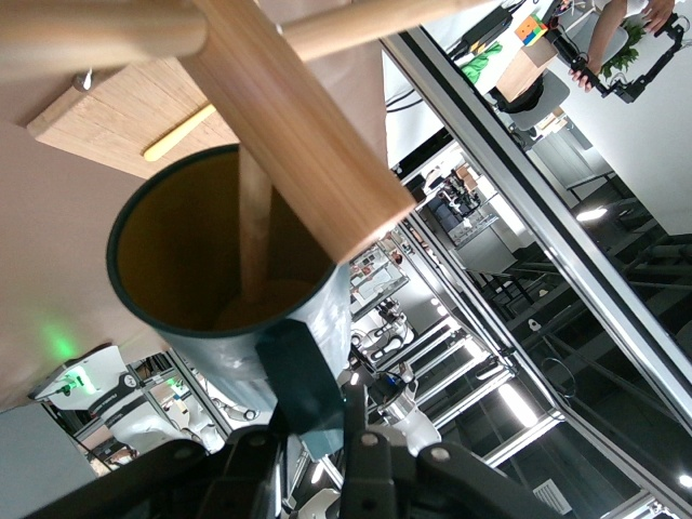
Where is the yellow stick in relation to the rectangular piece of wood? On top of it
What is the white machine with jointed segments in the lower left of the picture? It is a white robot arm.
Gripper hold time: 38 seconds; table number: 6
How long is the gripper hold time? 38 seconds
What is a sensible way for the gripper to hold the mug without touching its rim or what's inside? Grip it firmly by its handle and keep it steady so nothing falls out.
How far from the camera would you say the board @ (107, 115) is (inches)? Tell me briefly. Roughly 15.9 in from the viewpoint.
